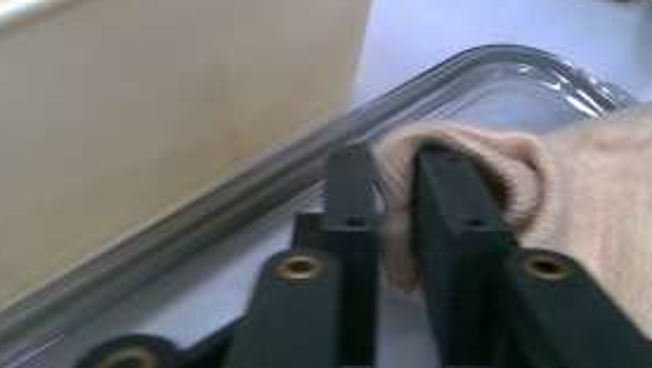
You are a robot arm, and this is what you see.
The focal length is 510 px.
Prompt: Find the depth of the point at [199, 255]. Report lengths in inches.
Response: approx. 5.2 inches

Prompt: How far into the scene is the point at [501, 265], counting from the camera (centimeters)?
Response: approx. 6.9 centimeters

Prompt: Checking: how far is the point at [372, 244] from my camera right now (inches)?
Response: approx. 3.0 inches

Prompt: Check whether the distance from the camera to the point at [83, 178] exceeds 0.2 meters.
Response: no

